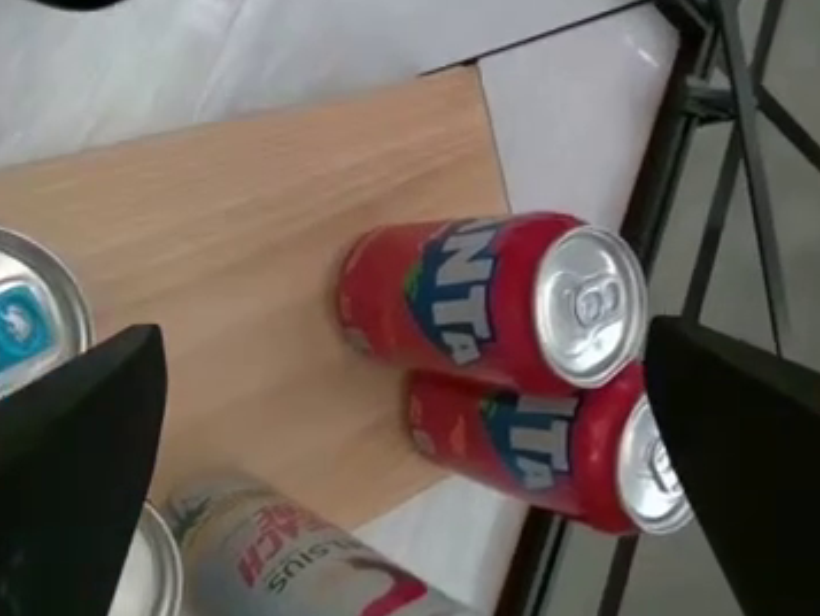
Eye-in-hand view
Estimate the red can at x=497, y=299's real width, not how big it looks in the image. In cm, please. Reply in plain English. Measured across, the red can at x=497, y=299 comes to 6 centimeters.
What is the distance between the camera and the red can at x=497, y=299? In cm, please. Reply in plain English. Looking through the camera, the red can at x=497, y=299 is about 25 centimeters away.
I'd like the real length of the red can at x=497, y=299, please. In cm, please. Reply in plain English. At its longest, the red can at x=497, y=299 measures roughly 13 centimeters.
